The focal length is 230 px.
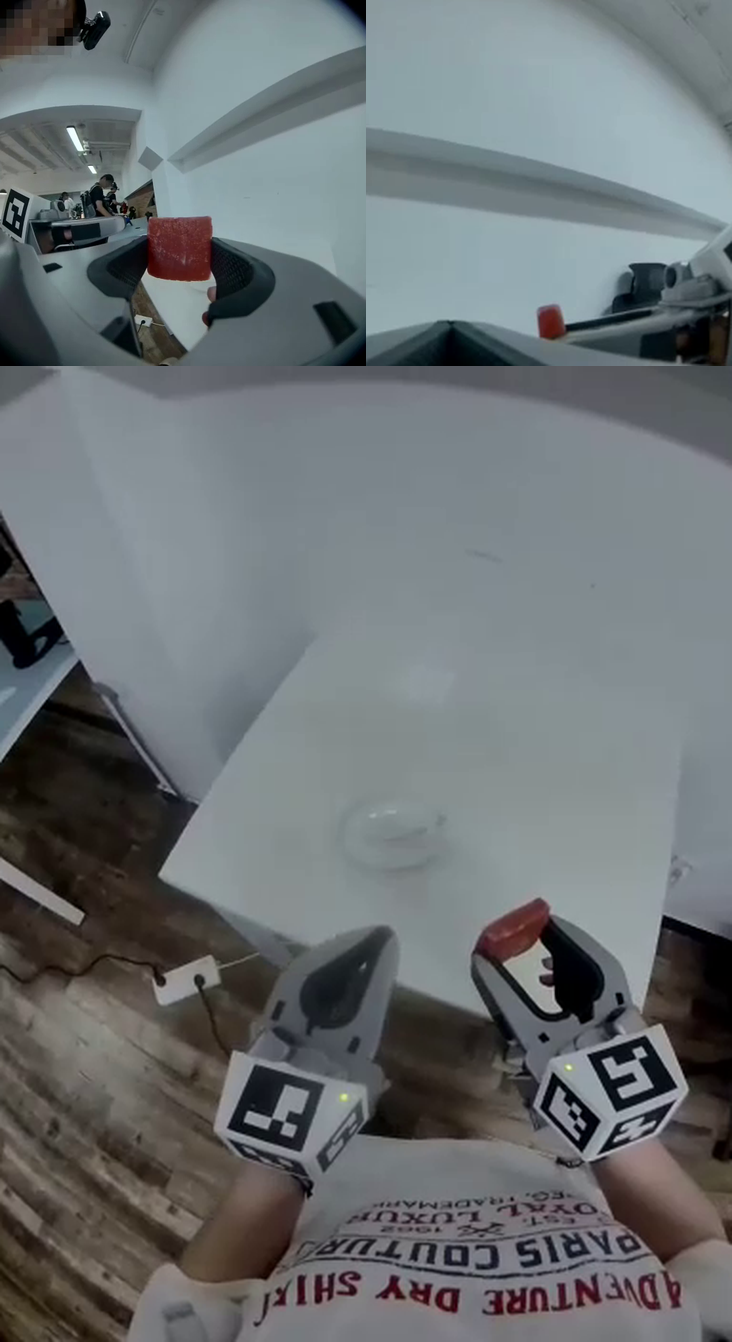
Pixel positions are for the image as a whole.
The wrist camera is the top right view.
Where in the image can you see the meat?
(551, 321)

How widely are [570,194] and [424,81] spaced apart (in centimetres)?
74.0

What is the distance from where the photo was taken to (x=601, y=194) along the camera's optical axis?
1170 millimetres

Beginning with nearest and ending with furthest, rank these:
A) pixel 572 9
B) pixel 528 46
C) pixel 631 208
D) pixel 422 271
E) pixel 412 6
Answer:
pixel 422 271, pixel 412 6, pixel 528 46, pixel 631 208, pixel 572 9

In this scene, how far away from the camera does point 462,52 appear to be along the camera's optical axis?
750 millimetres

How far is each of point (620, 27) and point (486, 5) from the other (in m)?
1.420

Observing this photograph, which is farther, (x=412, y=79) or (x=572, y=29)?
(x=572, y=29)

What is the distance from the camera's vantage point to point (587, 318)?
36.33 inches

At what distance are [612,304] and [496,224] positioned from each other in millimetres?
628

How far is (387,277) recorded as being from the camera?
19.62 inches

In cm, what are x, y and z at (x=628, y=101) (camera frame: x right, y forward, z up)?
(46.6, 136.2, 45.5)

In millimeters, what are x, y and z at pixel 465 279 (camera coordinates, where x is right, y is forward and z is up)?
(-249, 648, -307)

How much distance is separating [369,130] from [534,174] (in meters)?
0.596

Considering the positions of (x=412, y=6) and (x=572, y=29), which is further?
(x=572, y=29)

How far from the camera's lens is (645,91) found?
1.606 m

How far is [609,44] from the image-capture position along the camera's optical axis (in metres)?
1.559

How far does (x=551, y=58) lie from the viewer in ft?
3.465

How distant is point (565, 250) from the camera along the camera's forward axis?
3.076ft
